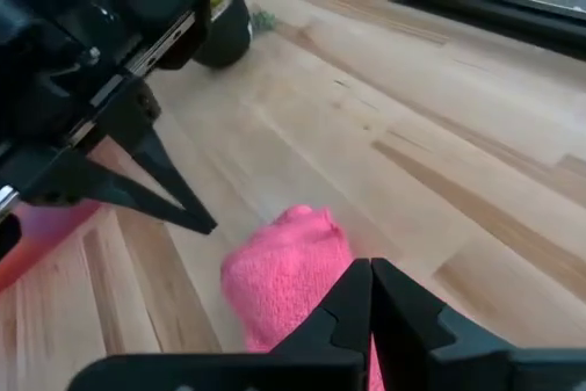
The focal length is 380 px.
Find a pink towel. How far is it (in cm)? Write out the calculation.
Position in the image: (282, 272)
Edge pixels: (238, 313), (338, 225)
Size in pixels = sqrt((338 - 238)^2 + (313 - 225)^2) = 133 px
True size: about 8.2 cm
Distance from the camera = focal length * true size / size in pixels = 380 * 8.2 / 133 = 23.4 cm
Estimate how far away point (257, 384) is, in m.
0.035
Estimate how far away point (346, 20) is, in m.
0.412
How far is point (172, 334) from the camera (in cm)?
28.2
